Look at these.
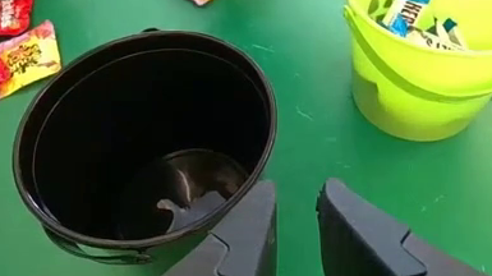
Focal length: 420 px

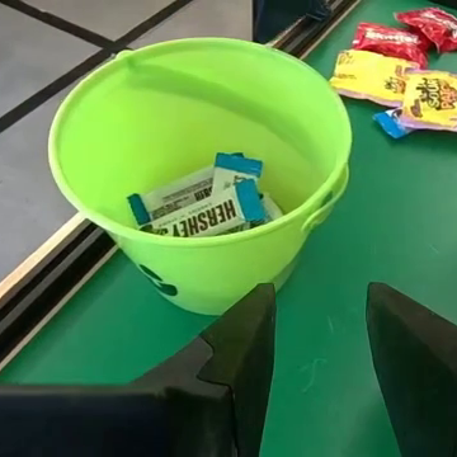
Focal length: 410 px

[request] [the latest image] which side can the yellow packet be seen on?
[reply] right
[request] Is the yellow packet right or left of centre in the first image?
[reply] left
